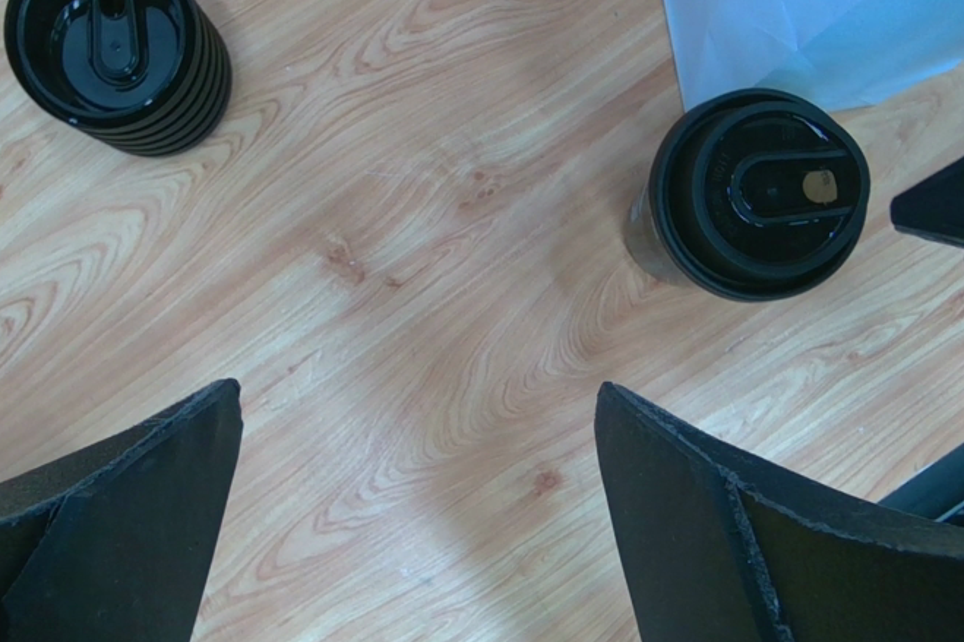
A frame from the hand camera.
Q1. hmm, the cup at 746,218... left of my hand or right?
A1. Right

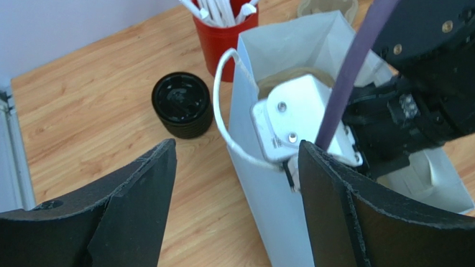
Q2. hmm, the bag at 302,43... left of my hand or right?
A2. Right

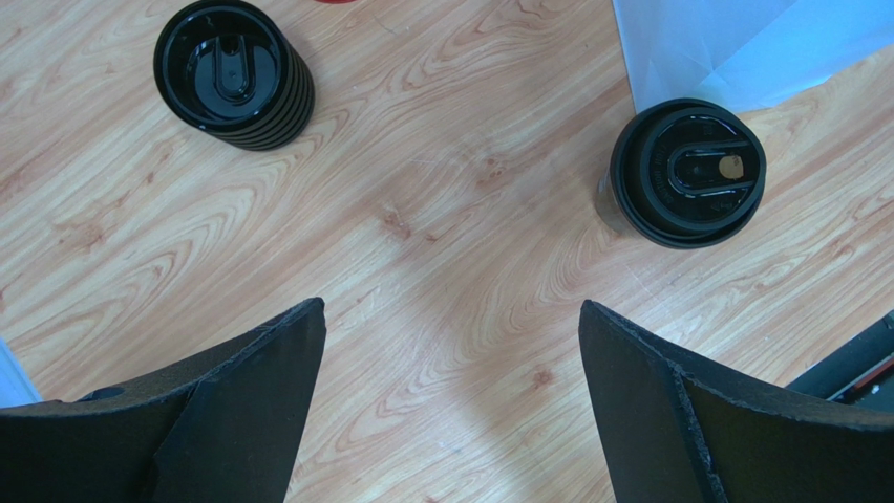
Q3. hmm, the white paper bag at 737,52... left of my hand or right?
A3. Right

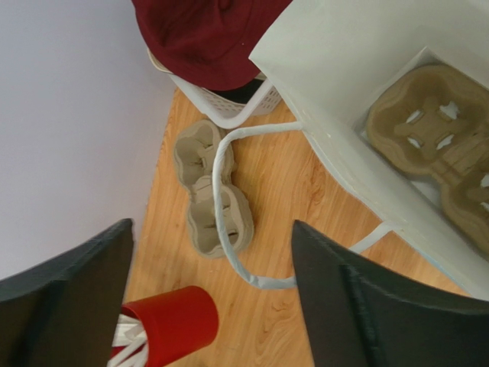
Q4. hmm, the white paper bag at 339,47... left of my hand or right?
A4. Right

